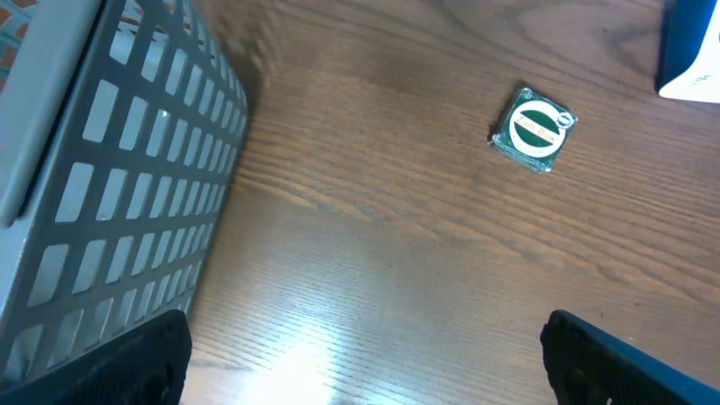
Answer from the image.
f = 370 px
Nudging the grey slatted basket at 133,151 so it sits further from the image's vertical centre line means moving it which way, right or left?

Left.

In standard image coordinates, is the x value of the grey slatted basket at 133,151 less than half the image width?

Yes.

